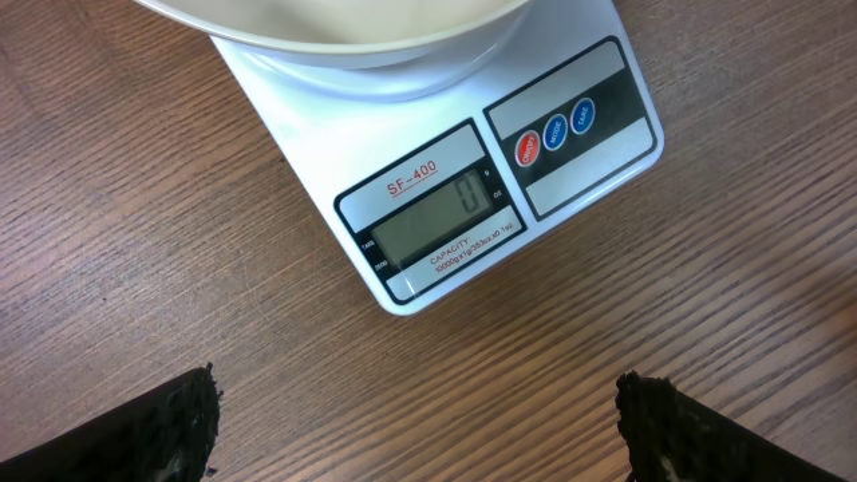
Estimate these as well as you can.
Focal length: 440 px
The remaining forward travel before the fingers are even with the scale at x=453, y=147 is 4.3 inches.
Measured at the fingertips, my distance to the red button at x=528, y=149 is 5.0 inches.
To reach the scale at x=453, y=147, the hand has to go right.
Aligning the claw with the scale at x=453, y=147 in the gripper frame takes 0.4 inches right and 1.1 inches up.
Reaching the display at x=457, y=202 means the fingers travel 0.5 inches right, 0.2 inches up and 4.1 inches forward.
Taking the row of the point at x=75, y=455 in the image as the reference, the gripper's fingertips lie above it.
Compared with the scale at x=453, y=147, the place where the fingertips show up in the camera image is lower.
